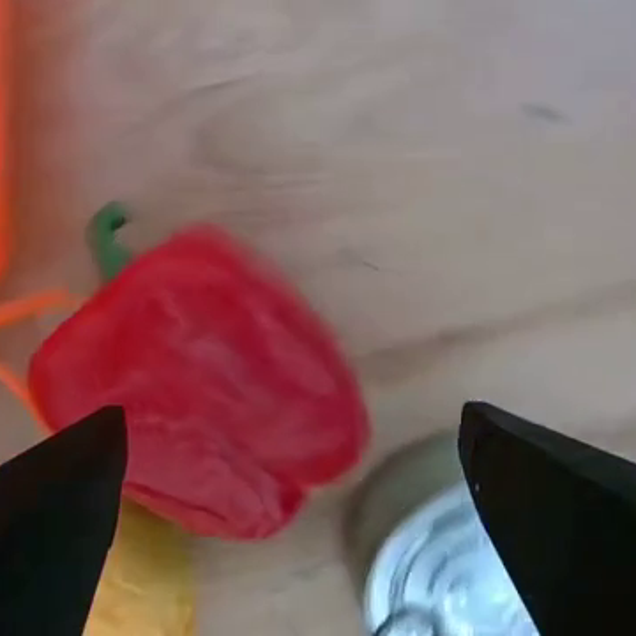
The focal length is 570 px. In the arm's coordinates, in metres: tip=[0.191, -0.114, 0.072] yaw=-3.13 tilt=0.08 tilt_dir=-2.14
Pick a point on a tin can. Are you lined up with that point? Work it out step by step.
Tin can: pixel (447, 566)
Going straight down, the gripper lands at: (276, 368)
Offset right in the image ≈ 0.054 m
Offset up in the image ≈ -0.070 m
Image right, in the arm's axes = (cos(yaw), sin(yaw)) = (cos(-3.13), sin(-3.13)) = (-1.000, -0.012)
Image up, in the arm's axes = (-sin(yaw), cos(yaw)) = (0.012, -1.000)
Move = offset right * image right + offset up * image up = 0.054 * (-1.000, -0.012) + (-0.070) * (0.012, -1.000) = (-0.055, 0.069) m
Target = tip + move = (0.191, -0.114) + (-0.055, 0.069) = (0.136, -0.045) m
Length of the move = sqrt((-0.055)^2 + 0.069^2) = 0.088 m
Lined up (within 0.02 m)? 0.088 >= 0.02, so no
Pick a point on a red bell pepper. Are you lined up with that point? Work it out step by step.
Red bell pepper: pixel (204, 405)
Going straight down, the gripper lands at: (276, 368)
Offset right in the image ≈ -0.018 m
Offset up in the image ≈ -0.009 m
Image right, in the arm's axes = (cos(yaw), sin(yaw)) = (cos(-3.13), sin(-3.13)) = (-1.000, -0.012)
Image up, in the arm's axes = (-sin(yaw), cos(yaw)) = (0.012, -1.000)
Move = offset right * image right + offset up * image up = -0.018 * (-1.000, -0.012) + (-0.009) * (0.012, -1.000) = (0.018, 0.009) m
Target = tip + move = (0.191, -0.114) + (0.018, 0.009) = (0.209, -0.105) m
Length of the move = sqrt(0.018^2 + 0.009^2) = 0.02012 m
Lined up (within 0.02 m)? 0.02012 >= 0.02, so no
